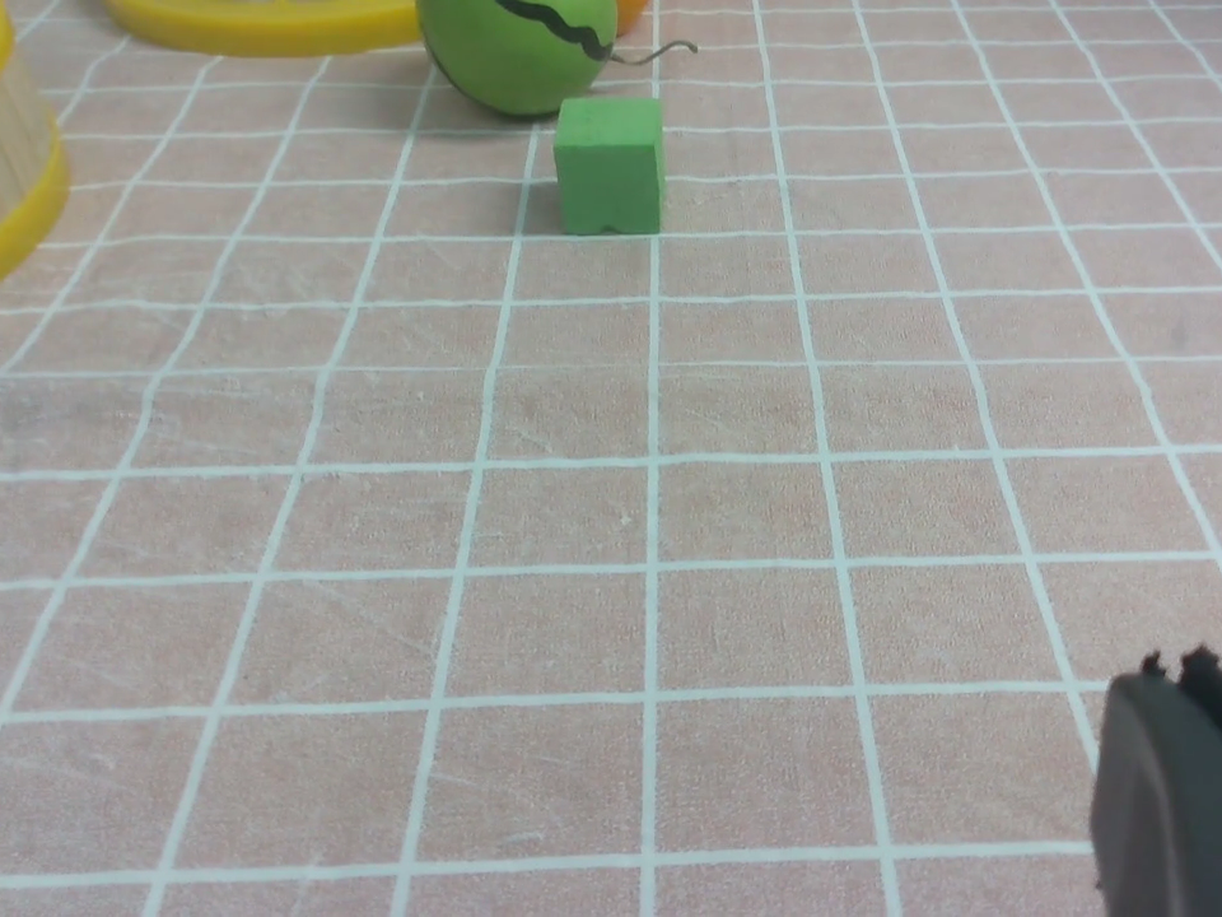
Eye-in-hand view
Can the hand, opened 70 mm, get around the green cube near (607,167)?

Yes.

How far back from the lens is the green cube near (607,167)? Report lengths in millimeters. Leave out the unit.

387

